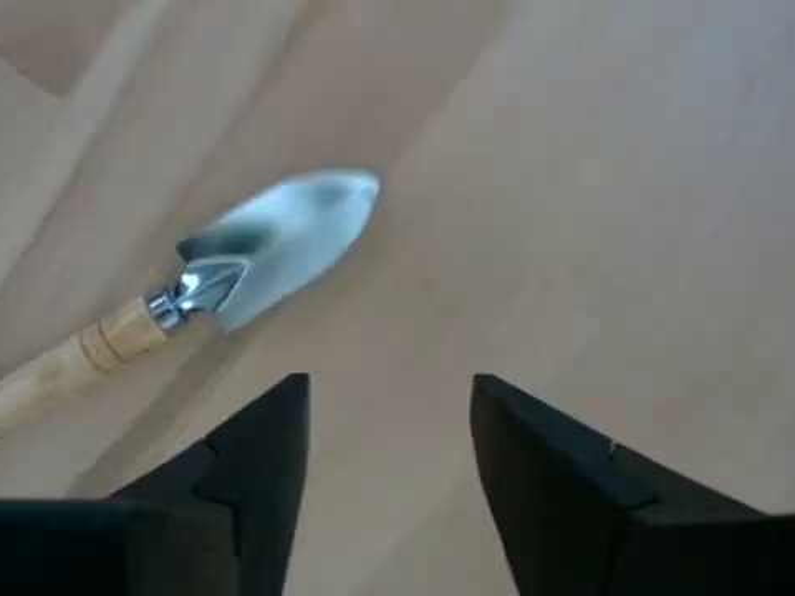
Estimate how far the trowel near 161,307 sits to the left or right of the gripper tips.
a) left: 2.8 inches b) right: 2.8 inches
a) left: 2.8 inches

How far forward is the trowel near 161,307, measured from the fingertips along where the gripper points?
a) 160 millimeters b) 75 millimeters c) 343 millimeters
b) 75 millimeters

